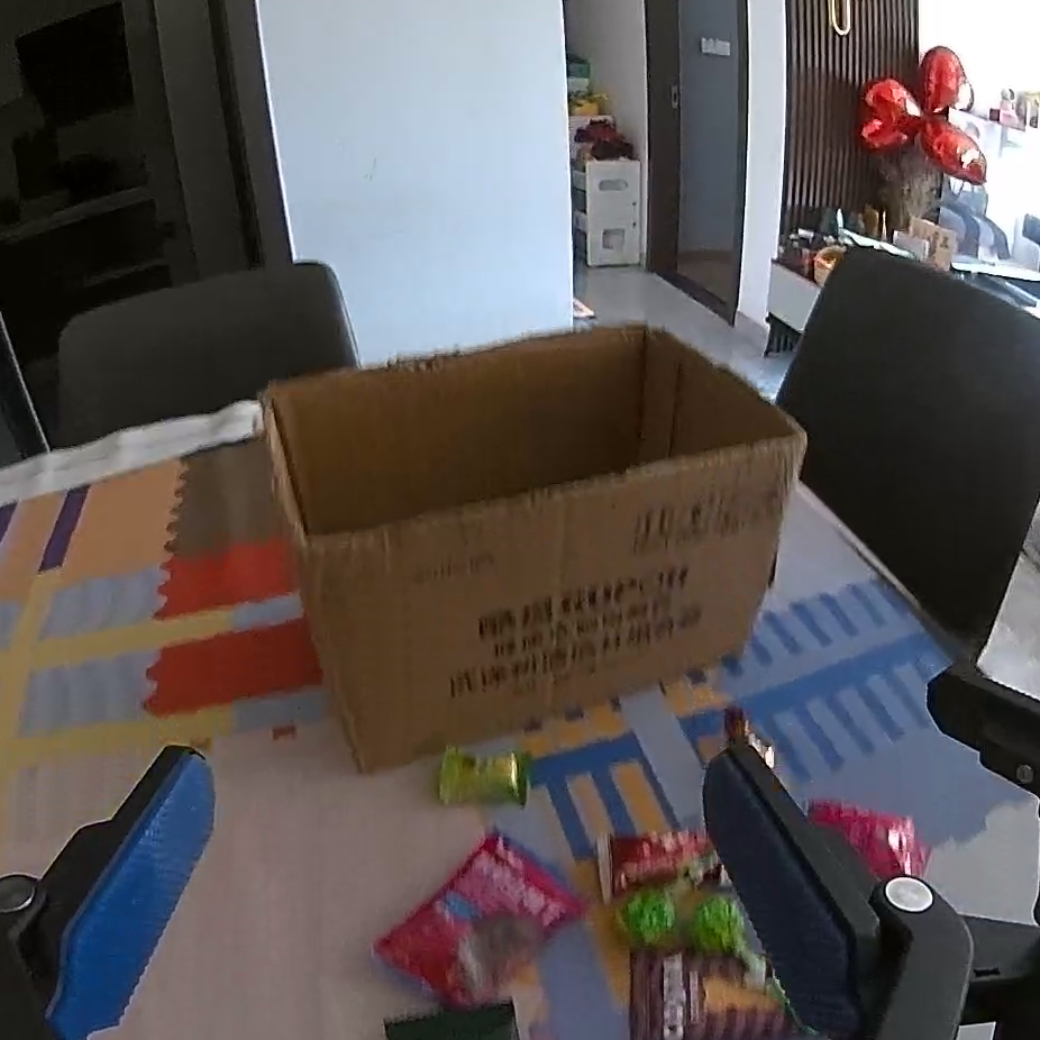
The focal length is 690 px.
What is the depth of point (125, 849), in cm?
8.3
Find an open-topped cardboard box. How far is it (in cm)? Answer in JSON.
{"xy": [536, 522], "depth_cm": 26.2}
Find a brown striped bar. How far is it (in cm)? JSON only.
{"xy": [692, 1012], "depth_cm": 22.5}
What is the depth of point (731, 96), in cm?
251.8
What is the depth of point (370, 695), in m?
0.30
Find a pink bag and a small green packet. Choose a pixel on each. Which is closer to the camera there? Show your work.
Pink bag: pixel (476, 915), depth ≈ 26.3 cm
Small green packet: pixel (487, 775), depth ≈ 32.1 cm
Depths: 26.3 < 32.1
Closer: pink bag
